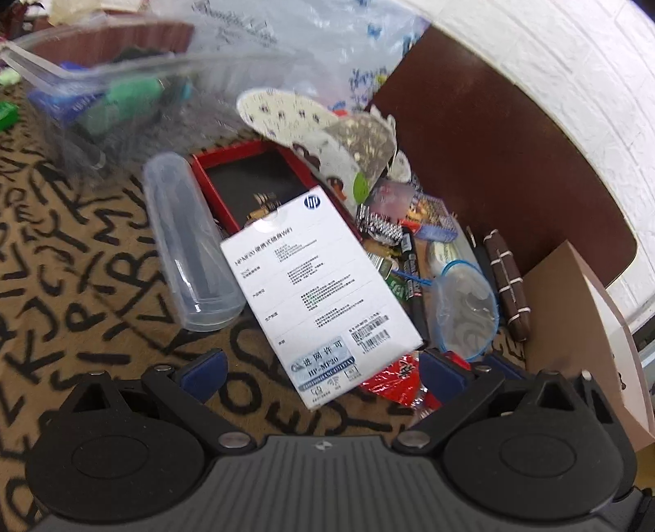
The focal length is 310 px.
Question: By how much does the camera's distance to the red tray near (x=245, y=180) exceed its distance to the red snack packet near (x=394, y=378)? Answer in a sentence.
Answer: Relative to the camera, the red tray near (x=245, y=180) is deeper than the red snack packet near (x=394, y=378) by 0.065m.

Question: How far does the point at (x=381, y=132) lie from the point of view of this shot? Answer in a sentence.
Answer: The range from the camera to the point at (x=381, y=132) is 0.270m.

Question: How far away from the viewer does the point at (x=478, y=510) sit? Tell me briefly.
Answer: The point at (x=478, y=510) is at a depth of 0.035m.

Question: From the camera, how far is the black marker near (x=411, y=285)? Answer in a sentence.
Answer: From the lens, the black marker near (x=411, y=285) is about 0.235m away.

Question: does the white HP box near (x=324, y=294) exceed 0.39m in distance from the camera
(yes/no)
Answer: no

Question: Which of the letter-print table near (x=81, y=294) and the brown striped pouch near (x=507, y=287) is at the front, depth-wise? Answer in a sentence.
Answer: Of the letter-print table near (x=81, y=294) and the brown striped pouch near (x=507, y=287), the camera is closer to the letter-print table.

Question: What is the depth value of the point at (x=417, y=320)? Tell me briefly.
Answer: The point at (x=417, y=320) is at a depth of 0.211m.

